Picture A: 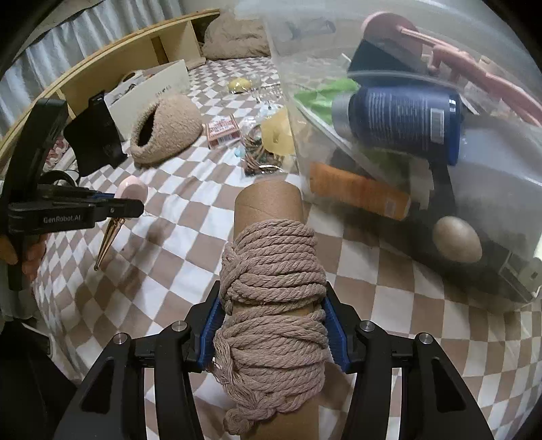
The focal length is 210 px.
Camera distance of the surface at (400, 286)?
~6 in
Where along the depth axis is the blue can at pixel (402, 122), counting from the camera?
~3 in
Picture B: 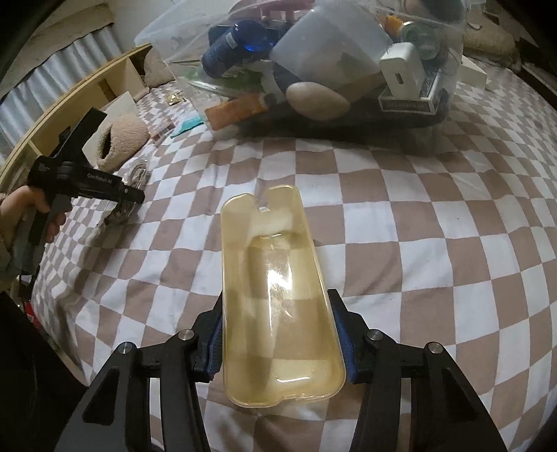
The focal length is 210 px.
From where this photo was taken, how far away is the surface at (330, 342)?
~4 in
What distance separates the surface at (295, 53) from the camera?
~6 in
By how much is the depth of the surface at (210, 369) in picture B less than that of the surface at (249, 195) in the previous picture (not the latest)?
2 in
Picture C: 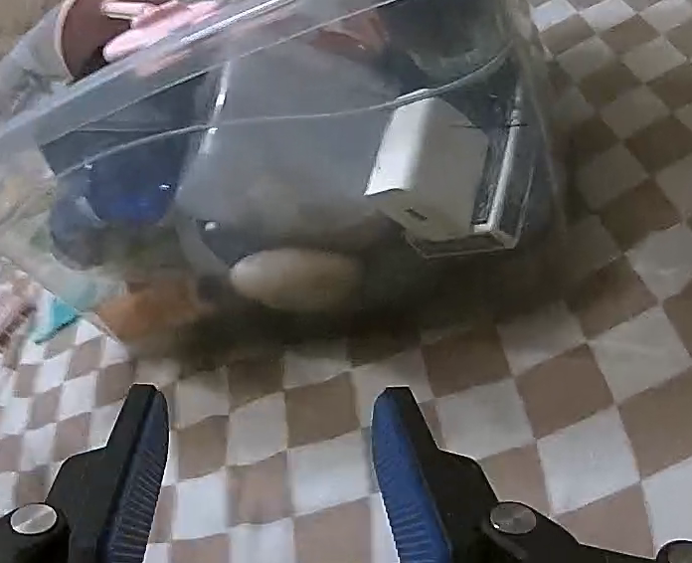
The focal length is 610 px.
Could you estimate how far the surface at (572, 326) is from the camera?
~11 in
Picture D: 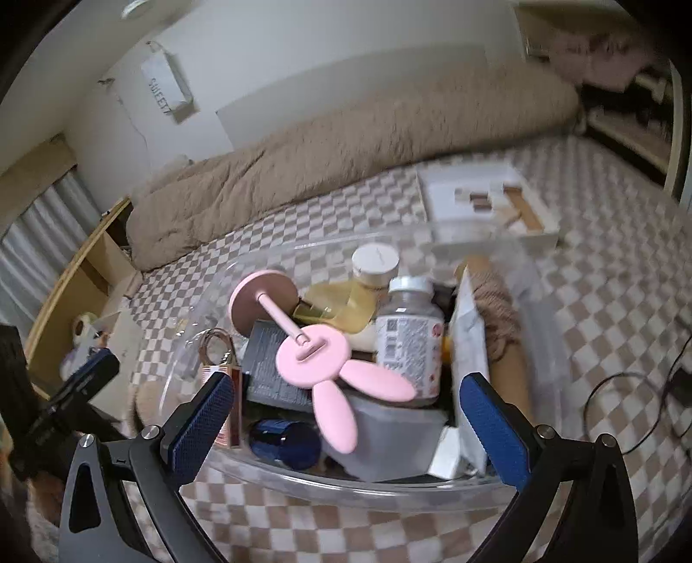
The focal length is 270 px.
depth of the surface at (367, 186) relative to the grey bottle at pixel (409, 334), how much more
~19 in
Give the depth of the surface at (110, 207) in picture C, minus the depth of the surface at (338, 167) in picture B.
4 in
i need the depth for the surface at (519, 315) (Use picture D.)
~8 in
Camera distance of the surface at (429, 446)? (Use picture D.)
~8 in
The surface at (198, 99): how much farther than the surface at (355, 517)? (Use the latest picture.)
~17 in
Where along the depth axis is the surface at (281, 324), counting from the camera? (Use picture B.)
~5 in
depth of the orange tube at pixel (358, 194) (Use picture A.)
~6 in
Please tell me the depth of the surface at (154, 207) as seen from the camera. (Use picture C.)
~11 in
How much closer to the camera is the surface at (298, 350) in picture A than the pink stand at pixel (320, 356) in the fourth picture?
6 in
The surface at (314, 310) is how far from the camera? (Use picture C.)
~13 in
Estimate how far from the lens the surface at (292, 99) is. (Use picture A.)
~5 in
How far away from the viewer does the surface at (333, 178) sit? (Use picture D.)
~29 in
